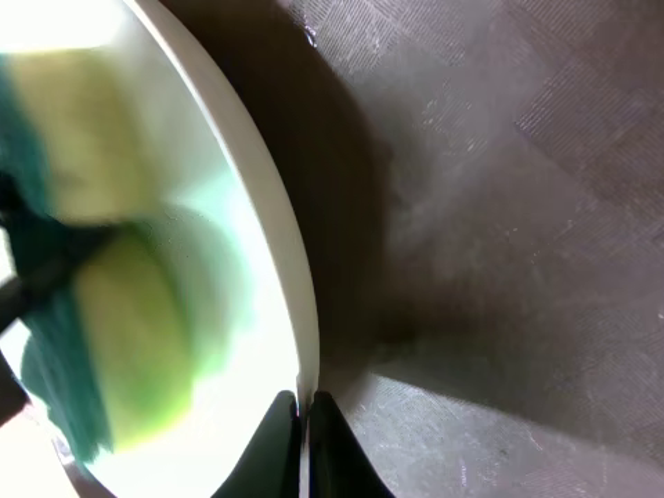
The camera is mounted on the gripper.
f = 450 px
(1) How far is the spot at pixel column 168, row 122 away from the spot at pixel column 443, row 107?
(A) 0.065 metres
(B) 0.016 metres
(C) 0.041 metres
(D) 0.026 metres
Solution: A
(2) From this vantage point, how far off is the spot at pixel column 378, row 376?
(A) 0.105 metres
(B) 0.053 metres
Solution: A
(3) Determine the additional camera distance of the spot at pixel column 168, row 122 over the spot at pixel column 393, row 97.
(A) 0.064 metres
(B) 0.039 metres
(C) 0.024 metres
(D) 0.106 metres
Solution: C
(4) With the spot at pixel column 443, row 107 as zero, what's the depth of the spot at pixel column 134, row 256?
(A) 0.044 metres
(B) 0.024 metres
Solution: A
